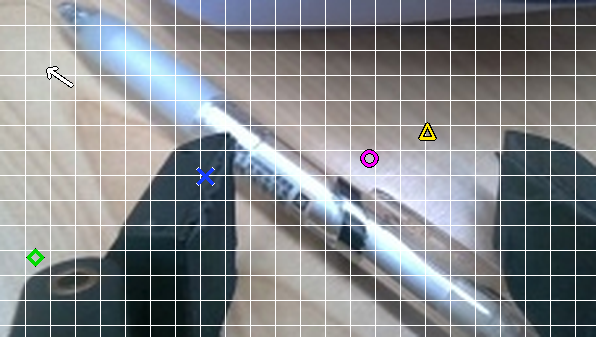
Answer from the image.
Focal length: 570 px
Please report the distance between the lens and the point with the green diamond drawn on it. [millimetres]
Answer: about 116 mm
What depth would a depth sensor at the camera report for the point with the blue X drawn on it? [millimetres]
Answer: about 81 mm
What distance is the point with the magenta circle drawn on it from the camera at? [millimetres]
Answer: about 117 mm
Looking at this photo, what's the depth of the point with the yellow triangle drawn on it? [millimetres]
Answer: about 118 mm
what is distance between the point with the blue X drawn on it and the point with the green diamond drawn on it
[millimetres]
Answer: about 55 mm
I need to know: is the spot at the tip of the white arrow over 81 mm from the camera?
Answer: yes
